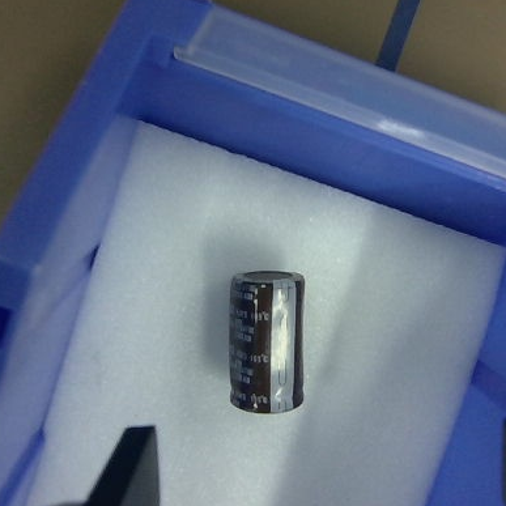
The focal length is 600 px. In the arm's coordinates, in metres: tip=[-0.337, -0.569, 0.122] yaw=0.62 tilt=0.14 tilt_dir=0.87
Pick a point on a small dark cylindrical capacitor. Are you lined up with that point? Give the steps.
Small dark cylindrical capacitor: at (266, 300)
Going straight down, the gripper lands at: (287, 359)
Error right in the picture ≈ -0.008 m
Error up in the picture ≈ 0.023 m
Picture right, in the arm's axes = (cos(yaw), sin(yaw)) = (cos(0.62), sin(0.62)) = (0.814, 0.581)
Picture up, in the arm's axes = (-sin(yaw), cos(yaw)) = (-0.581, 0.814)
Move = error right · picture right + error up · picture up = -0.008 · (0.814, 0.581) + 0.023 · (-0.581, 0.814) = (-0.020, 0.014) m
New position = tip + move = (-0.337, -0.569) + (-0.020, 0.014) = (-0.357, -0.555) m
Distance to move = √((-0.020)² + 0.014²) = 0.024 m
Lined up (within 0.02 m)? 0.024 ≥ 0.02, so no
